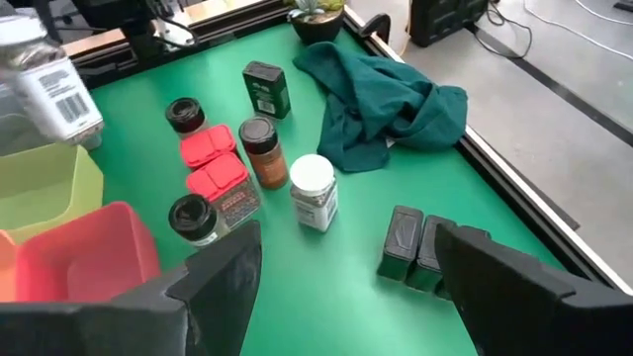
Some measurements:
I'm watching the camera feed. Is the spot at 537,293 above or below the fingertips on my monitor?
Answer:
Below
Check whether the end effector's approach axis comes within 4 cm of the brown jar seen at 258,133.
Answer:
No
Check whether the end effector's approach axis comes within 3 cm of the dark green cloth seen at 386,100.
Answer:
No
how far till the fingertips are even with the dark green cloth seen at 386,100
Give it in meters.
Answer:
0.359 m
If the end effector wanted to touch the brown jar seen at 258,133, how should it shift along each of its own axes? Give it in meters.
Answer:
Left by 0.083 m / down by 0.025 m / forward by 0.272 m
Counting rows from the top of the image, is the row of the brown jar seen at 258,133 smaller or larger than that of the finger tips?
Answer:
Smaller
